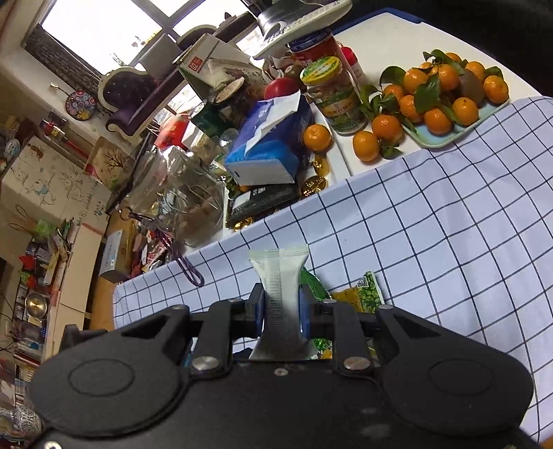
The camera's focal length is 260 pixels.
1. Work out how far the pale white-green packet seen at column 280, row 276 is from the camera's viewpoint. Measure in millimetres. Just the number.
133
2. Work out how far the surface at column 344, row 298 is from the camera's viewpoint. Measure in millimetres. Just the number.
255
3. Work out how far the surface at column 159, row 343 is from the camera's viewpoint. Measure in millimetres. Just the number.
61
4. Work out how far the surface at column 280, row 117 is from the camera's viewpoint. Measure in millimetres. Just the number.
376
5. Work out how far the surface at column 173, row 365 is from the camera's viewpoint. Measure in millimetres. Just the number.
52
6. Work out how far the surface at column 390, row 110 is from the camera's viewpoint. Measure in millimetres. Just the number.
316
